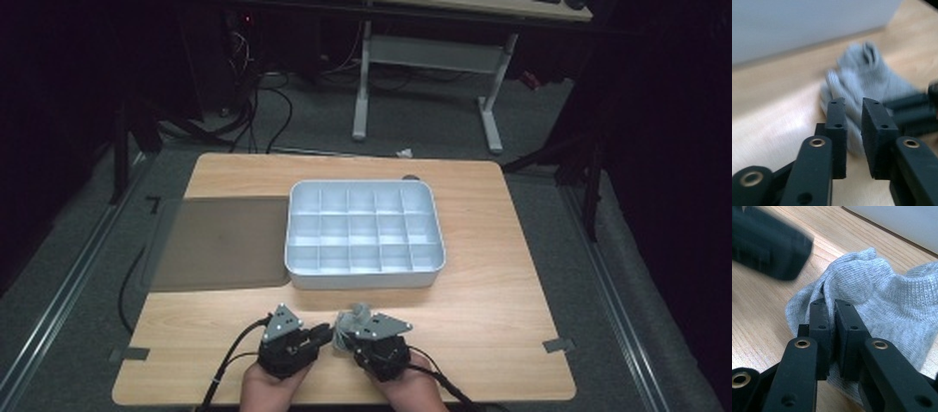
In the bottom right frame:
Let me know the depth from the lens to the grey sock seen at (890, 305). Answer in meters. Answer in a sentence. Measured from the camera, the grey sock seen at (890, 305) is 0.096 meters away.
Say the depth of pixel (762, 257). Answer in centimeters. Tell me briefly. The range from the camera to pixel (762, 257) is 8.5 centimeters.
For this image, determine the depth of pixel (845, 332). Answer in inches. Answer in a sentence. Relative to the camera, pixel (845, 332) sits at a depth of 2.8 inches.
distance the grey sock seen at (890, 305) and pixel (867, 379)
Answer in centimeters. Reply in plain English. Straight-line distance, the grey sock seen at (890, 305) to pixel (867, 379): 4.1 centimeters.
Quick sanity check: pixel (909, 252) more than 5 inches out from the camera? Yes.
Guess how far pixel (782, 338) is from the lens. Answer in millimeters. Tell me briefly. Pixel (782, 338) is at a depth of 117 millimeters.
